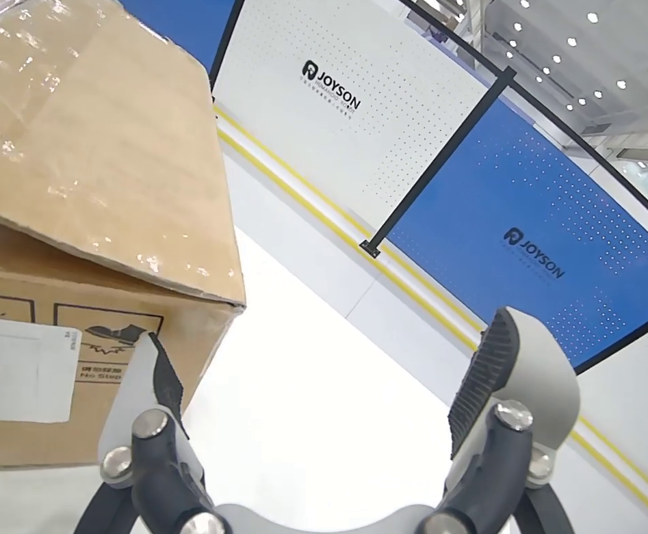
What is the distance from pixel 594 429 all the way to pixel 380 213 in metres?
2.053

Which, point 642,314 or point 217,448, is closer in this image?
point 217,448

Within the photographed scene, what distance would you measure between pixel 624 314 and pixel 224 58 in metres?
2.910

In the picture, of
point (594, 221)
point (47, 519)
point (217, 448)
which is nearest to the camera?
point (47, 519)

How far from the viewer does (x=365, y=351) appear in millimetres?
410

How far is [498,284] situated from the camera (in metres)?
2.010

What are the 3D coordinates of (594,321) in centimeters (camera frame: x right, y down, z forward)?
(158.1, 32.4, 180.9)

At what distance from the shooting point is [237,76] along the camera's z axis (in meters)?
2.273

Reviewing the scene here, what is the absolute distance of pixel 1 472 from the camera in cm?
17.6

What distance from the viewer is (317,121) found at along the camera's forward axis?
217.9 centimetres

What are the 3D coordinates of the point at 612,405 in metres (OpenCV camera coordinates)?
(1.840, 0.888, 1.890)

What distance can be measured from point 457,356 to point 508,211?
2.904 ft

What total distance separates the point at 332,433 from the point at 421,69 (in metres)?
2.029

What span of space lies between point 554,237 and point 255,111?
2.032m

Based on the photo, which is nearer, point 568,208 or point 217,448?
point 217,448

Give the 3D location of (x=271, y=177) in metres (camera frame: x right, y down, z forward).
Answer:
(-0.351, -0.539, 2.167)

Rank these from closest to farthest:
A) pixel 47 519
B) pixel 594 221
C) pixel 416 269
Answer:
pixel 47 519 → pixel 594 221 → pixel 416 269

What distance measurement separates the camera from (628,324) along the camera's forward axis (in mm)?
1732

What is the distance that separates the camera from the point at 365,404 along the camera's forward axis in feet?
1.140

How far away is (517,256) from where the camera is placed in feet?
6.257

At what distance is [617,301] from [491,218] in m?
0.842

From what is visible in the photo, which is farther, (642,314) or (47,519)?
(642,314)

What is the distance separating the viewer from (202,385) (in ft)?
0.901
